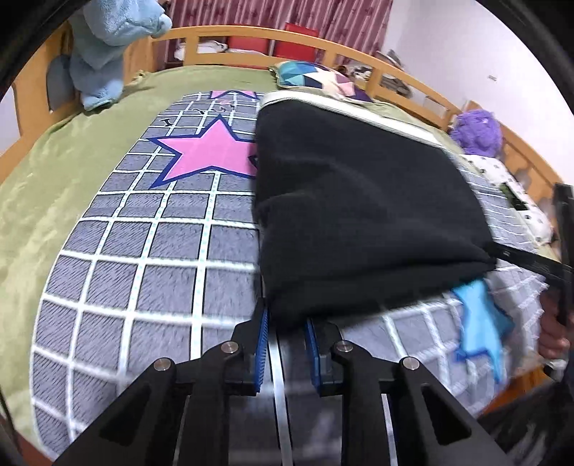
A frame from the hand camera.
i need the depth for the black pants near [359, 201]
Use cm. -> Approximately 14.0 centimeters.
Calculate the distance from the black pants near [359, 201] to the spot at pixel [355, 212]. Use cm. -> Approximately 1.2 centimeters.
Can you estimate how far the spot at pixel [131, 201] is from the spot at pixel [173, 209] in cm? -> Approximately 4.7 centimeters.
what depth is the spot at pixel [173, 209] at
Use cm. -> Approximately 16.3 centimeters.
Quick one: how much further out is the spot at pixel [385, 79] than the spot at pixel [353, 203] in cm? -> Approximately 135.4 centimeters.
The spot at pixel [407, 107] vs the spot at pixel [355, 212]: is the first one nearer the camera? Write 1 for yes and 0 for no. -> 0
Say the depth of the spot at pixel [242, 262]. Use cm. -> Approximately 14.5 centimeters.
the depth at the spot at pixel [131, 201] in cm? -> Approximately 15.9 centimeters.
